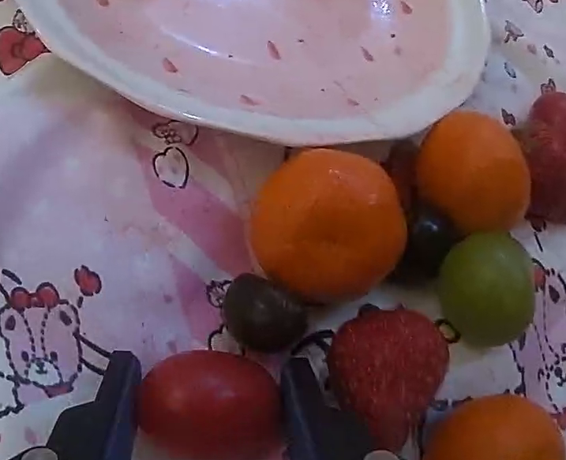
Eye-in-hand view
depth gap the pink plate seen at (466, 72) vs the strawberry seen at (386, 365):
5.9 cm
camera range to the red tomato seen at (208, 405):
10.1 cm
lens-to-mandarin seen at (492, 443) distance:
10.0 cm
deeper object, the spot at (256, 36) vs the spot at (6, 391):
the spot at (256, 36)
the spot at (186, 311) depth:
13.1 cm
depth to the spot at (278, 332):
12.5 cm
